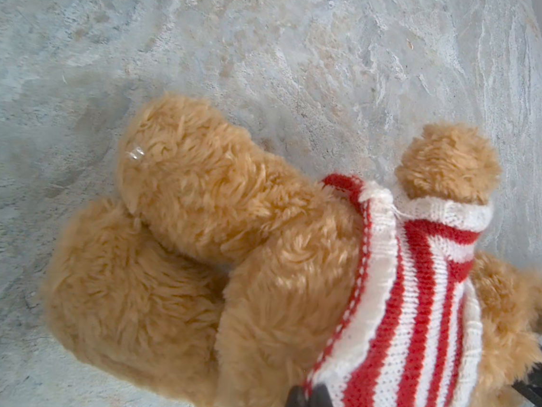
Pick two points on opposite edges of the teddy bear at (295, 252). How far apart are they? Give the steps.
Actual size ≈ 22.4 cm
Edge pixels: (117, 167), (533, 365)
Size in the image = sqrt((533 - 117)^2 + (365 - 167)^2) = 461 px
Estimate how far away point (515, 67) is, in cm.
46.9
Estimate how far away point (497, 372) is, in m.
0.162
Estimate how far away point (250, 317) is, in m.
0.115
